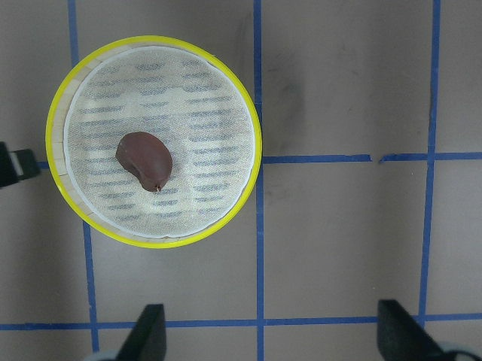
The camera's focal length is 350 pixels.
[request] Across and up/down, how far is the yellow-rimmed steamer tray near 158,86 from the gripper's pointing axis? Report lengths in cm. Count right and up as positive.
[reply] -10.6, 14.2
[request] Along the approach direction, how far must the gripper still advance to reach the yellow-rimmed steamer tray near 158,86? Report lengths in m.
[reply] 0.241
